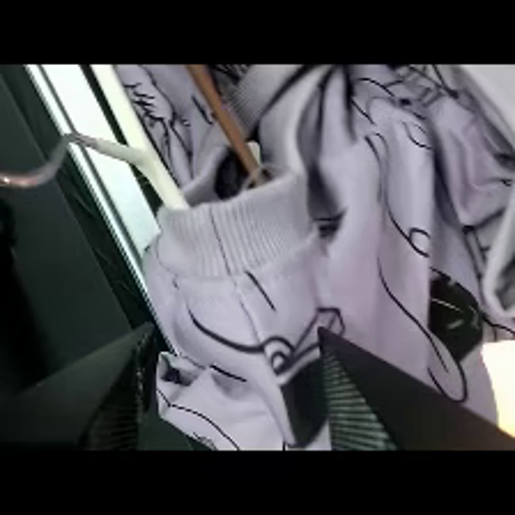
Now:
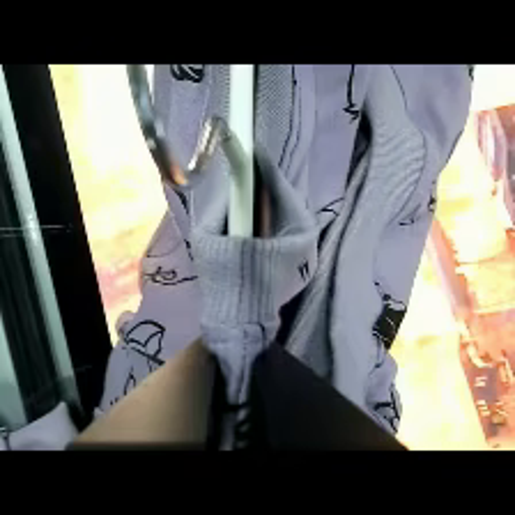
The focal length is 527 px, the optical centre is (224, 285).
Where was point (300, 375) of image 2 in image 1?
on the gripper
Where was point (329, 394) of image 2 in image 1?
on the gripper
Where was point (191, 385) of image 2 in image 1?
on the gripper
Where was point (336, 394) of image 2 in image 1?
on the gripper
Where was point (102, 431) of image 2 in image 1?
moved
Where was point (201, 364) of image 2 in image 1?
on the gripper
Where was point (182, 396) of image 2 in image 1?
on the gripper
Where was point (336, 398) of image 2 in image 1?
on the gripper
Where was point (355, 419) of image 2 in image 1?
on the gripper
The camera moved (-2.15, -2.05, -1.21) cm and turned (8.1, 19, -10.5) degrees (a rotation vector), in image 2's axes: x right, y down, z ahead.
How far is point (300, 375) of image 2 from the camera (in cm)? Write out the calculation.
Same point in image 1: it moves with the camera, so can't triangulate
Depth by eye ≈ 12.7 cm
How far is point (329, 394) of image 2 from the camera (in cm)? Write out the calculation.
Same point in image 1: it moves with the camera, so can't triangulate
Depth by eye ≈ 11.7 cm
